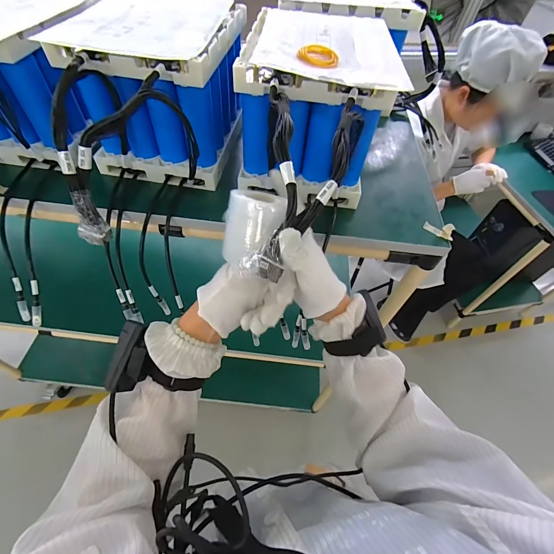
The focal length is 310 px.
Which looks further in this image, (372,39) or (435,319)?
(435,319)

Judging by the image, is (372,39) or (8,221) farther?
(8,221)

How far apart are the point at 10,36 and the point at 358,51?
1.273ft

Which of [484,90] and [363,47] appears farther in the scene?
[484,90]

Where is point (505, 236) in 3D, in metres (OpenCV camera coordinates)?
(1.009, -0.178, 1.354)

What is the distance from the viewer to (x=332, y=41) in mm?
379

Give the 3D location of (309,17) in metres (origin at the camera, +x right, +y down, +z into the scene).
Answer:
(0.044, -0.352, 0.416)

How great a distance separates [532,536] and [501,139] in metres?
1.345

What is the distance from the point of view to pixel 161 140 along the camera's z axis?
42.4 centimetres

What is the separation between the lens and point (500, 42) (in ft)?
2.564

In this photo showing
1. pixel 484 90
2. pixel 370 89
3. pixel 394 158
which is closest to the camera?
pixel 370 89

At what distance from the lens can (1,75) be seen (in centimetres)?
36.7

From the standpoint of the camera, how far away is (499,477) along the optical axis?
0.292 meters

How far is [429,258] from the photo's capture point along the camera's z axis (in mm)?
435

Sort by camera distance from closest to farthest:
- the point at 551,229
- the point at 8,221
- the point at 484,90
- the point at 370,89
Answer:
the point at 370,89
the point at 8,221
the point at 484,90
the point at 551,229

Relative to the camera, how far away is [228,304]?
0.986ft

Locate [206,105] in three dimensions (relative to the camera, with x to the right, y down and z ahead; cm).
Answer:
(-8.8, -21.4, 38.2)

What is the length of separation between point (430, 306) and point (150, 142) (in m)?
1.373

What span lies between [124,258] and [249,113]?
0.251 meters

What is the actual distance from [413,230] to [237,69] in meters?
0.297

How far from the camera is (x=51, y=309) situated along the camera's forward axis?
782 mm

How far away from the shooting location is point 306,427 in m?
1.168

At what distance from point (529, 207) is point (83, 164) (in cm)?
137.7
